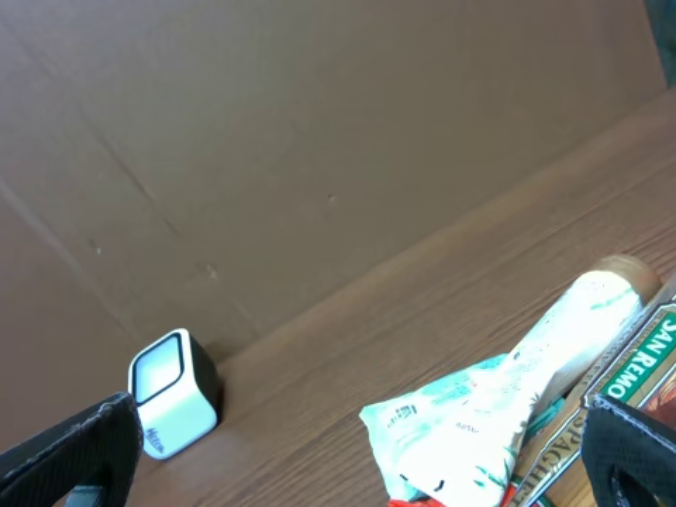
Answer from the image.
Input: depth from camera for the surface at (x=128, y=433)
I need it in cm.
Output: Around 9.4 cm
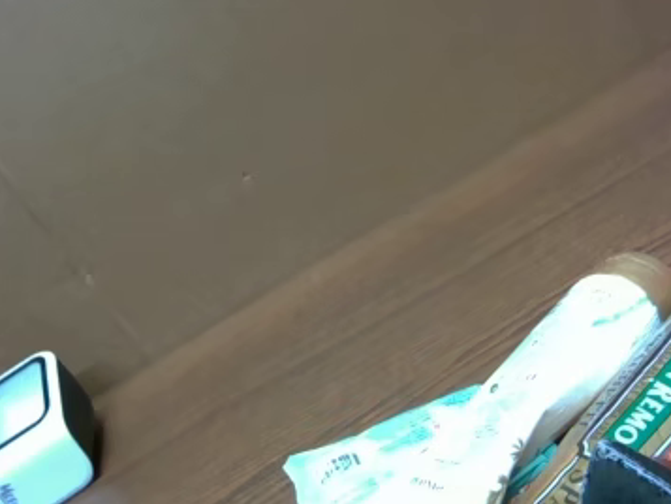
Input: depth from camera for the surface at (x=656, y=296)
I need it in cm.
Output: Around 31.4 cm
